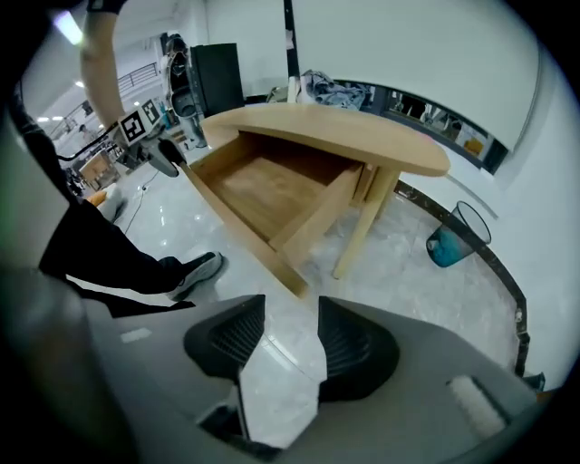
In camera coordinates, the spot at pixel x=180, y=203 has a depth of 0.807 metres.
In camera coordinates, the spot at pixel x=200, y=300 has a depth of 0.442 metres.
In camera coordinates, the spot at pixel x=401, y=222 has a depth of 0.623 metres.
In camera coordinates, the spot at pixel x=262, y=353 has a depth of 0.339 metres.
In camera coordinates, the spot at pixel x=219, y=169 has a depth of 0.335 metres.
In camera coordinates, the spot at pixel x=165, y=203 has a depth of 0.833 metres.
